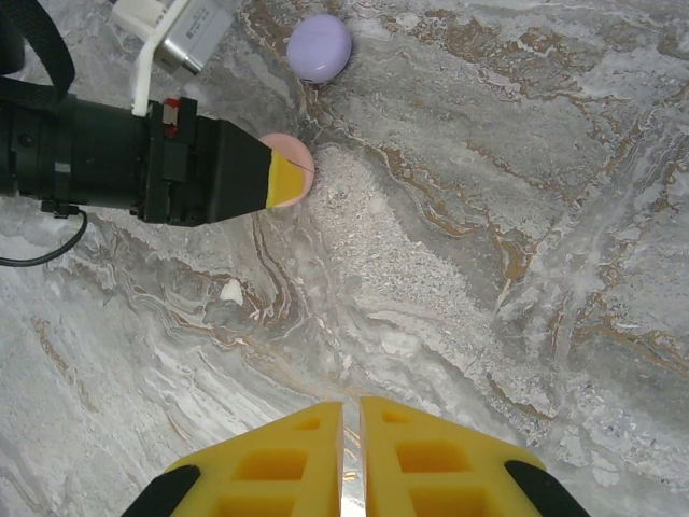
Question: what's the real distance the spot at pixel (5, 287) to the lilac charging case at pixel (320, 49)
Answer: Close to 39.0 cm.

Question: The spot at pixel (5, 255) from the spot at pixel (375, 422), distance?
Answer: Around 50.0 cm, point to point.

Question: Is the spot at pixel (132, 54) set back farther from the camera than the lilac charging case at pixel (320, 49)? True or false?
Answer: True

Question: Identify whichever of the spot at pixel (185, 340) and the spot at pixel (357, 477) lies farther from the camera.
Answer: I think the spot at pixel (185, 340).

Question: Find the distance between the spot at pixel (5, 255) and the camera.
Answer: I'd estimate 42.8 cm.

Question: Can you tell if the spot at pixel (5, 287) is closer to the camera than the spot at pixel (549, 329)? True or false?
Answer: False

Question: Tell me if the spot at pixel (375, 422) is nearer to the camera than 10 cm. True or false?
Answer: True

